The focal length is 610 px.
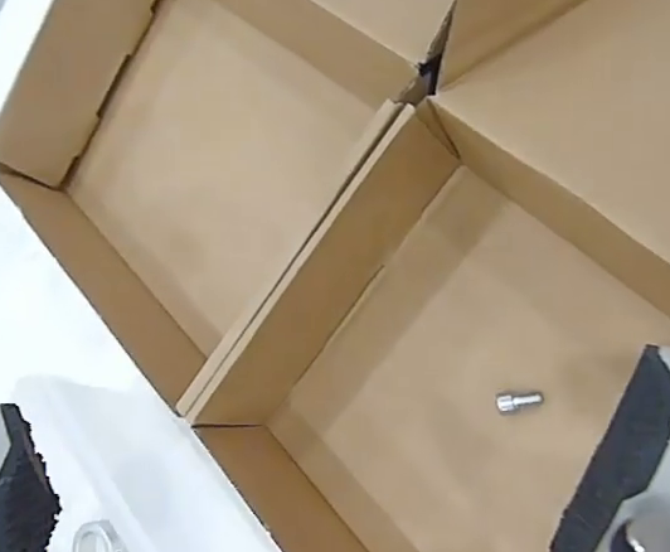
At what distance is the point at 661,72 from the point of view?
0.273 m

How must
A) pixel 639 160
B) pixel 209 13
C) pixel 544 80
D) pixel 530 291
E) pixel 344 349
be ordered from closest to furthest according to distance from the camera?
1. pixel 639 160
2. pixel 544 80
3. pixel 530 291
4. pixel 344 349
5. pixel 209 13

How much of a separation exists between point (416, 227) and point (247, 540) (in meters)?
0.230

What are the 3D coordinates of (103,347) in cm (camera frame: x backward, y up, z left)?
(-49.2, -6.0, 19.6)

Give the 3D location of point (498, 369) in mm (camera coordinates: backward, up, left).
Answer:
(-317, -50, -82)

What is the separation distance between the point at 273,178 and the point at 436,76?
151mm

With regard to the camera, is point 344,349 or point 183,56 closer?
point 344,349

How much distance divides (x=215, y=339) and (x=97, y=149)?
22.2 cm

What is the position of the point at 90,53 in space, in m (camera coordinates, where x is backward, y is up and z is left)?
(-0.511, 0.175, 0.201)

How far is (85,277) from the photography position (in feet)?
1.427

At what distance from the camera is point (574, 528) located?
0.090 meters

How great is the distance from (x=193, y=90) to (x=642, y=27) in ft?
1.044

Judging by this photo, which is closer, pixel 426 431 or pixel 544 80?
pixel 544 80

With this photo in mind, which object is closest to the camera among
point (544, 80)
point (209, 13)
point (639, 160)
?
point (639, 160)

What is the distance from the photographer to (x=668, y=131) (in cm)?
25.3

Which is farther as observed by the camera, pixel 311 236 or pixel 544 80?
pixel 311 236

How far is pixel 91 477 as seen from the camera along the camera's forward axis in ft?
1.507

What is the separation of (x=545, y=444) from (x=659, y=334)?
0.076 metres

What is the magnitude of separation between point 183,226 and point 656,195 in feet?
1.086

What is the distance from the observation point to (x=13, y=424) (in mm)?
104

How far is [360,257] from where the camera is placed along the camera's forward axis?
13.63 inches

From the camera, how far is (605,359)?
0.948ft

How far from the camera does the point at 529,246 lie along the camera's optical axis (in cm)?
32.2
